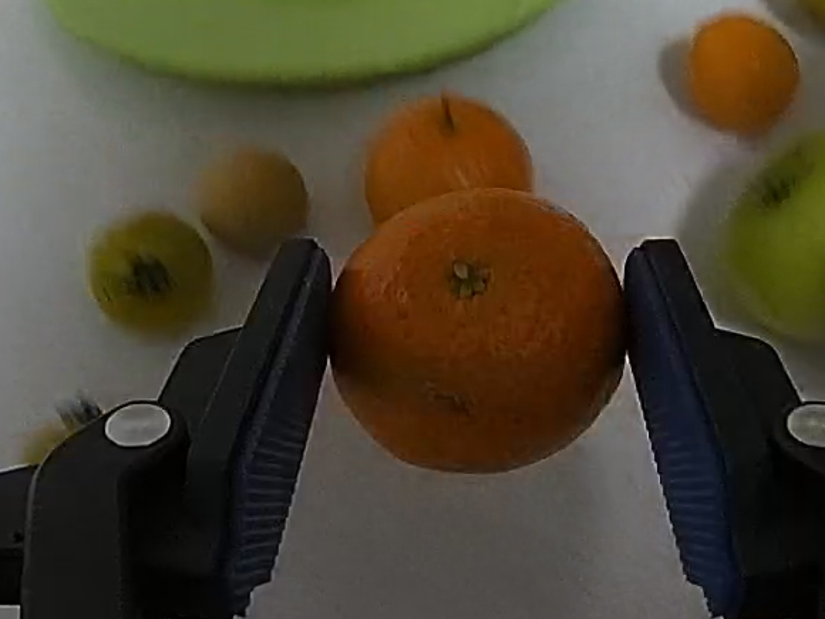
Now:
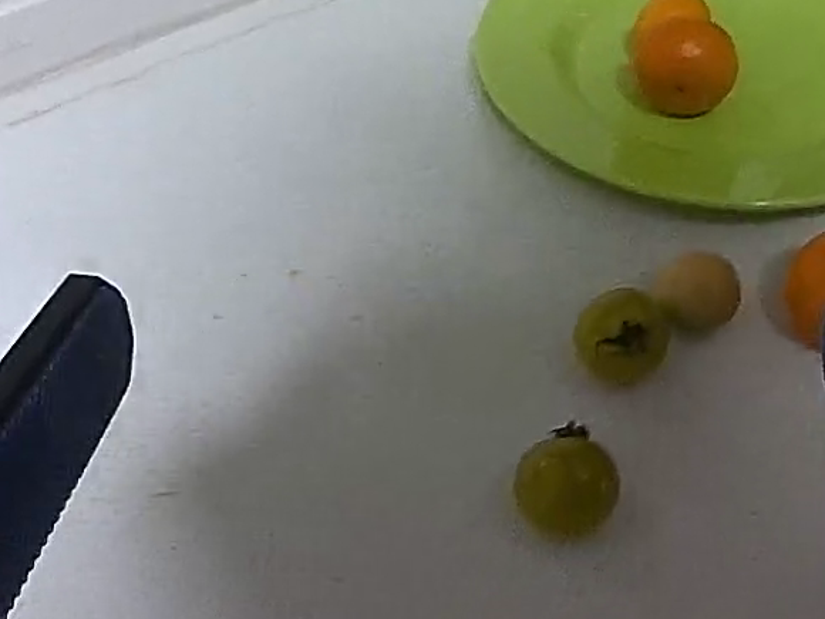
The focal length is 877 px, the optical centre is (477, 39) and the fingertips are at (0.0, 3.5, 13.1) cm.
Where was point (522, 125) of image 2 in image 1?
[67, 14]
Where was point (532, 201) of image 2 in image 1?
[78, 103]
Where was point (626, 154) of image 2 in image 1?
[194, 32]
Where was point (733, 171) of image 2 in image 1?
[326, 36]
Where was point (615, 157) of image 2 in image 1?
[180, 37]
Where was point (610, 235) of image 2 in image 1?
[167, 132]
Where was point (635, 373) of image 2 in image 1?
[172, 314]
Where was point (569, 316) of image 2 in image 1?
[84, 251]
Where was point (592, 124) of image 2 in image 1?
[154, 2]
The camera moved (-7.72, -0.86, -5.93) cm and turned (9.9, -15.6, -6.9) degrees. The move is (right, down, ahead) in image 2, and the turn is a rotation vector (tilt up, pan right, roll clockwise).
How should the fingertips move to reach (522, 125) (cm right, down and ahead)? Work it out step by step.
Match in image 1: (67, 14)
Lens distortion: too large to triangulate
Depth by eye ≈ 33.8 cm
Right of the camera = (x - centre x) * depth / focal length = (522 - 477) * 33.8 / 877 = 1.7 cm
Down from the camera = (y - centre y) * depth / focal length = (125 - 39) * 33.8 / 877 = 3.3 cm
From the fingertips = (right, down, depth) - fingertips = (1.7, 3.3, 33.8) - (0.0, 3.5, 13.1) = (1.7, -0.2, 20.7) cm
Would closing now pinch that exact spot? no
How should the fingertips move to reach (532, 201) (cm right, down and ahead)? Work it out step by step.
Match in image 1: (78, 103)
Lens distortion: too large to triangulate
Depth by eye ≈ 33.0 cm
Right of the camera = (x - centre x) * depth / focal length = (532 - 477) * 33.0 / 877 = 2.1 cm
Down from the camera = (y - centre y) * depth / focal length = (201 - 39) * 33.0 / 877 = 6.1 cm
From the fingertips = (right, down, depth) - fingertips = (2.1, 6.1, 33.0) - (0.0, 3.5, 13.1) = (2.1, 2.6, 19.9) cm
Would closing now pinch that exact spot? no
